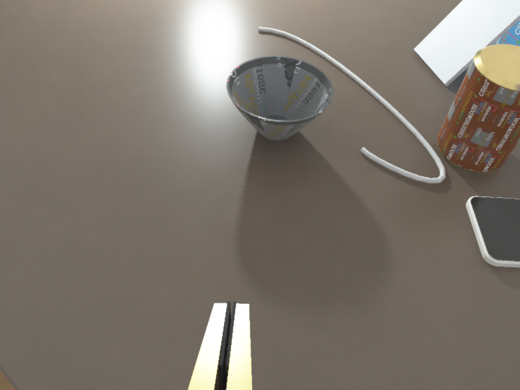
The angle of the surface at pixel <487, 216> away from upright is 90°.
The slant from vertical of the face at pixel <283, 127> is 29°.
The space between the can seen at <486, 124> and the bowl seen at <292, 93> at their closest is 12.2 cm.
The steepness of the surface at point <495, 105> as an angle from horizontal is 90°.
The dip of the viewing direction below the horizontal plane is 50°.
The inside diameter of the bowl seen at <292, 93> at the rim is 10.5 cm.
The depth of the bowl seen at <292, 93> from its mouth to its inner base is 5.4 cm.
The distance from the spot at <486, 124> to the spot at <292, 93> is 20.0 cm.
